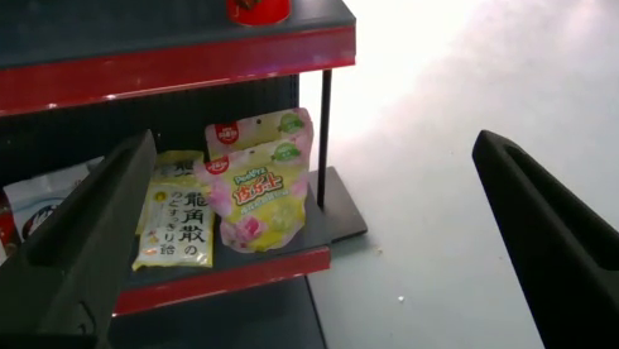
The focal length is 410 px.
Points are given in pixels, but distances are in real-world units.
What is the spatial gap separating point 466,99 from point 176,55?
5.570ft

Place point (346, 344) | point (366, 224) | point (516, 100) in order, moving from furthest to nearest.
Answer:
point (516, 100)
point (366, 224)
point (346, 344)

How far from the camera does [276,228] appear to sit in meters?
0.694

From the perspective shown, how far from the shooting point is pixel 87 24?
1.337 ft

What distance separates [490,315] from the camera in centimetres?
122.6

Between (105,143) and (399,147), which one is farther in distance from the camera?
(399,147)

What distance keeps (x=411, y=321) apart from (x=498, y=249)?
397mm

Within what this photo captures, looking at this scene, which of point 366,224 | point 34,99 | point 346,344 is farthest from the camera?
point 366,224

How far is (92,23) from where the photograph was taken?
1.345 feet

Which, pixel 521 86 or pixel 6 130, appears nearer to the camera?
pixel 6 130

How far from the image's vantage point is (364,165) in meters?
1.559

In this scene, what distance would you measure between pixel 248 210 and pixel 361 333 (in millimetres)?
674

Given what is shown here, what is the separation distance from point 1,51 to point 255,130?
1.148ft

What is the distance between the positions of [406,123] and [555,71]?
877 millimetres

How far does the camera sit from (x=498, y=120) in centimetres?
178.7

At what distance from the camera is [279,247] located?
2.362 ft

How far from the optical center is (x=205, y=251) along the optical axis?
0.695m

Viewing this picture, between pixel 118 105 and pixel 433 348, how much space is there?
3.244 feet

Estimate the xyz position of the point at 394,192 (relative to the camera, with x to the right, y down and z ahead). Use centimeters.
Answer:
(29.8, 6.4, 148.3)

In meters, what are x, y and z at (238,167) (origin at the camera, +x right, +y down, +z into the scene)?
(-0.104, -0.010, 0.610)

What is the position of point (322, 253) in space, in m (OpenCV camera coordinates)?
(0.024, 0.137, 0.731)

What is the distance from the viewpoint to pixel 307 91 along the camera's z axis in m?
1.855

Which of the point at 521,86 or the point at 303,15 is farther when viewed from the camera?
the point at 521,86
